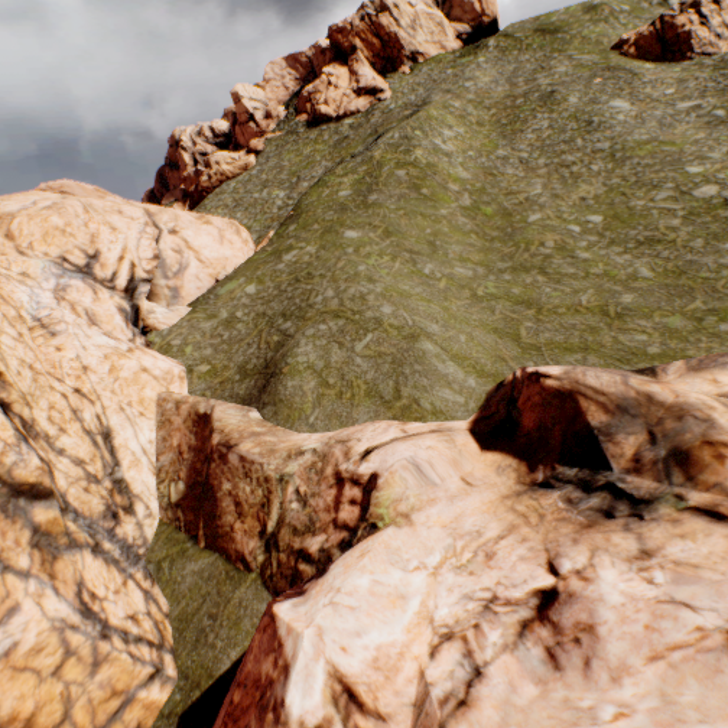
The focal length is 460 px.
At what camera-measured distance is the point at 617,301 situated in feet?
68.9

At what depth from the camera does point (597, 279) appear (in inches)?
901

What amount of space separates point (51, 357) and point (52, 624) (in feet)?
31.2

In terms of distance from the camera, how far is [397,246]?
26.7m

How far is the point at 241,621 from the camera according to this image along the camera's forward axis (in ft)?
41.3

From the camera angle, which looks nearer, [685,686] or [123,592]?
[685,686]

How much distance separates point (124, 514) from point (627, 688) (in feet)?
49.0

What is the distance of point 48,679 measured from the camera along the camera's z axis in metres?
9.71

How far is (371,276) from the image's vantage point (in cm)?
2345

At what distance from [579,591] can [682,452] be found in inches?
170

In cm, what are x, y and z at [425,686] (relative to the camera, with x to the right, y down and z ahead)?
(98, 519, 766)

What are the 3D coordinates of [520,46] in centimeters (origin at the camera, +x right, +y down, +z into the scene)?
(2070, -4209, 6028)

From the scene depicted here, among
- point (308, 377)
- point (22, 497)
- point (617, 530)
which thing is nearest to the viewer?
point (617, 530)

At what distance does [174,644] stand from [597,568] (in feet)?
36.7

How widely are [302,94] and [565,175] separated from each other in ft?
165

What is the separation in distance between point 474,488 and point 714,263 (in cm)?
1732

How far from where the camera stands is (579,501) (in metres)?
10.9

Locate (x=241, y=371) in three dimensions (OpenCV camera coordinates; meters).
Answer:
(-5.60, 0.33, 21.04)

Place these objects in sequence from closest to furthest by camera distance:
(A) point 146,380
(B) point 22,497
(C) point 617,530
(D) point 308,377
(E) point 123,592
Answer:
1. (C) point 617,530
2. (B) point 22,497
3. (E) point 123,592
4. (D) point 308,377
5. (A) point 146,380

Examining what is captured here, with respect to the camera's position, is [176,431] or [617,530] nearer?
[617,530]

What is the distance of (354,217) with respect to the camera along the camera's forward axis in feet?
99.4

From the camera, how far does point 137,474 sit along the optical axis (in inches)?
665
